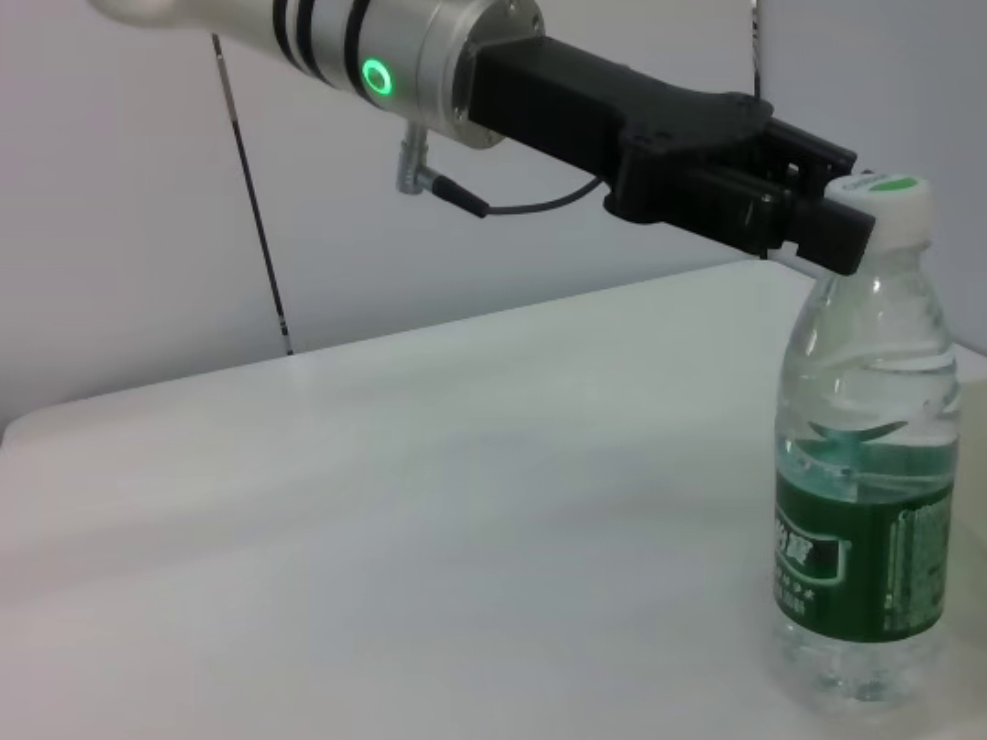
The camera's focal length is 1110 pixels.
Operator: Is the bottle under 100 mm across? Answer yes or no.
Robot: Yes
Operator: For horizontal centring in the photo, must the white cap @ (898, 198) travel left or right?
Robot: left
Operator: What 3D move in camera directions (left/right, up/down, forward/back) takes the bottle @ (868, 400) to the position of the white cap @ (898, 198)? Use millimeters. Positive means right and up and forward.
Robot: 7, 62, -9
